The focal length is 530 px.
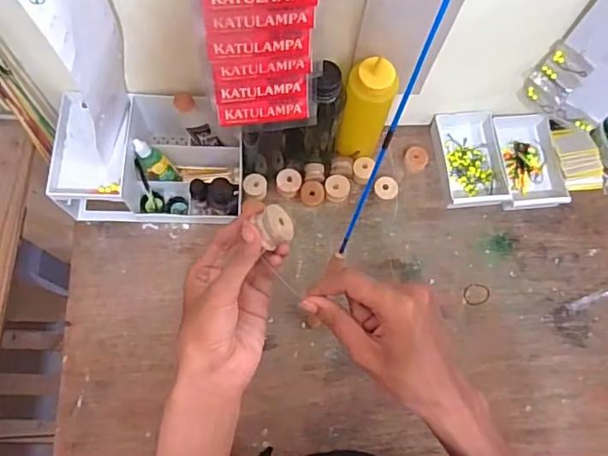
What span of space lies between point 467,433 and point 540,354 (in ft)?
1.239

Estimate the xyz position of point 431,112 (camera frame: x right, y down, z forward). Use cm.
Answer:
(18.4, -16.7, 76.9)

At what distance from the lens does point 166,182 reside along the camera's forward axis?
72.7 centimetres

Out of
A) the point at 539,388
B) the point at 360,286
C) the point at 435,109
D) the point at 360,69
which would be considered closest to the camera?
the point at 360,286

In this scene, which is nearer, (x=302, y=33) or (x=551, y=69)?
(x=302, y=33)

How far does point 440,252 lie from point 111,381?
46.4 centimetres

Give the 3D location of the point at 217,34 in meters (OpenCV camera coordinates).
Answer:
(-0.080, -0.180, 0.494)

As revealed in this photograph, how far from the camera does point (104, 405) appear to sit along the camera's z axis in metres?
0.655

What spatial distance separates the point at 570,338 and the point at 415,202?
0.274 meters

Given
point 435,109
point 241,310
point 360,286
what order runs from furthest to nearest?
point 435,109 > point 241,310 > point 360,286

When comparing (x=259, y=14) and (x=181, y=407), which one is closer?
(x=181, y=407)

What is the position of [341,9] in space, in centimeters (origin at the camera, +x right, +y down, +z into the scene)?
(4.0, -23.5, 57.2)

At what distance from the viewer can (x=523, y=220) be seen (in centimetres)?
75.6

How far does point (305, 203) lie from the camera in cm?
74.6

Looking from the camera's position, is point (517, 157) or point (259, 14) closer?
point (259, 14)

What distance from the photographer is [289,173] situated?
2.419 ft

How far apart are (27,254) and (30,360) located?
339 millimetres

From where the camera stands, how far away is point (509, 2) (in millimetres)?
637

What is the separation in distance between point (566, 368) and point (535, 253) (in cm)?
15.7

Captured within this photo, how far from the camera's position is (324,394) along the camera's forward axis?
0.670 meters

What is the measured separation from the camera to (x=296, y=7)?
1.558 ft

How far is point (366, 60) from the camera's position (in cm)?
60.6

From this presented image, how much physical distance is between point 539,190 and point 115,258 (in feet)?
1.988
